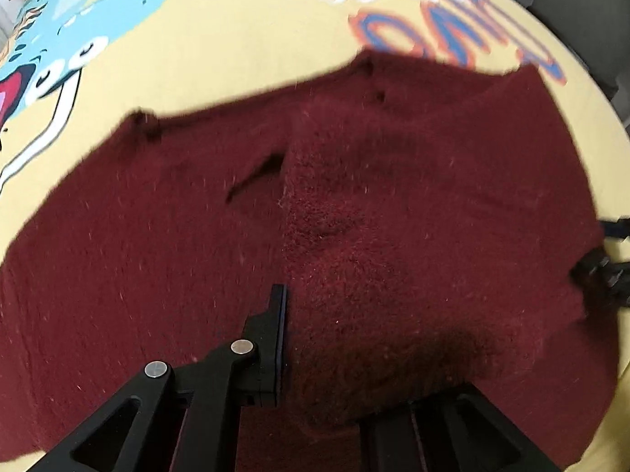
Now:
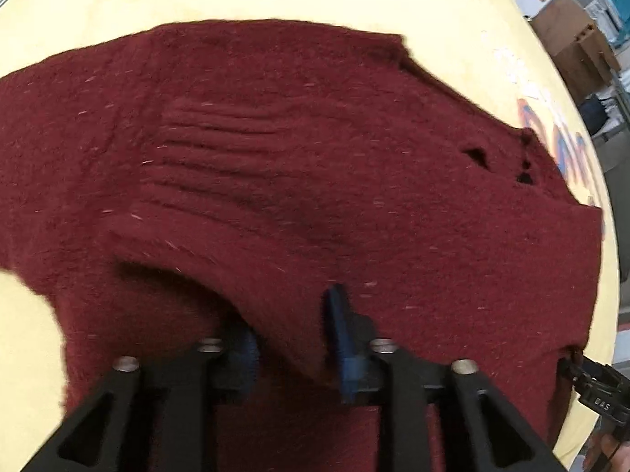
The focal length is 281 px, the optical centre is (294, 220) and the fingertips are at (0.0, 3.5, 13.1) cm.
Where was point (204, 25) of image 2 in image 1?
[23, 232]
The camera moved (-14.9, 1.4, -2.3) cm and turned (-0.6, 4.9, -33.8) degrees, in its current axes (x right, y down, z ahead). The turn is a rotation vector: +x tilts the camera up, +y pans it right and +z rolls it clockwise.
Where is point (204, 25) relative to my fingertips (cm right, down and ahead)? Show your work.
In image 1: (23, 232)
Lens distortion: too large to triangulate
Estimated depth ~ 14.9 cm
Right of the camera ~ -6.1 cm
Down from the camera ~ -13.2 cm
From the fingertips = (right, down, depth) - fingertips = (-6.1, -13.2, 14.9) - (0.0, 3.5, 13.1) = (-6.1, -16.7, 1.8) cm
Would closing now pinch that exact spot? no
